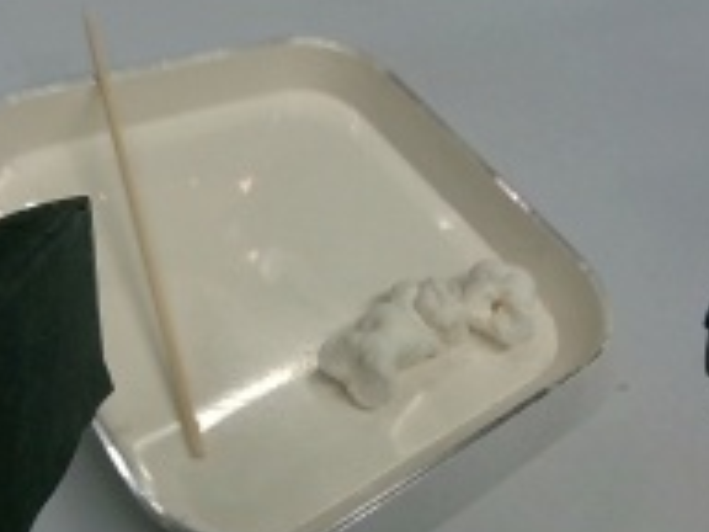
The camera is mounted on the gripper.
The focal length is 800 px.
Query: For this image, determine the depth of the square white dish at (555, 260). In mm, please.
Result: 251 mm
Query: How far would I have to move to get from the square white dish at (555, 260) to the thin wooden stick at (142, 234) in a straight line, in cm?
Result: 12.5 cm
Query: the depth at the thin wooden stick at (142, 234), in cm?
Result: 22.6 cm
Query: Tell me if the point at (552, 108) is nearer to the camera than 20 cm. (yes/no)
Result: No
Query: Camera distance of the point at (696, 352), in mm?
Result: 265 mm
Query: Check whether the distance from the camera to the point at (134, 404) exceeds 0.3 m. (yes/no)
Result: No
